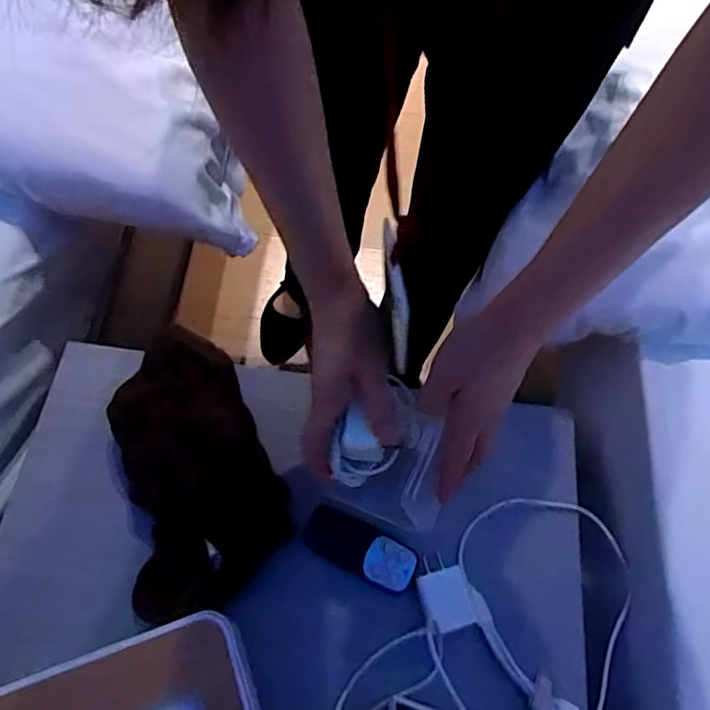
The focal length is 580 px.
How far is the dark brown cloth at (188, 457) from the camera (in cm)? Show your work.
Edges: (179, 325), (216, 608)
Actual size ≈ 25.2 cm
Size in the image = √((216 − 179)² + (608 − 325)²) = 285 px
Distance = focal length × actual size / size in the image = 580 × 25.2 / 285 = 51.3 cm
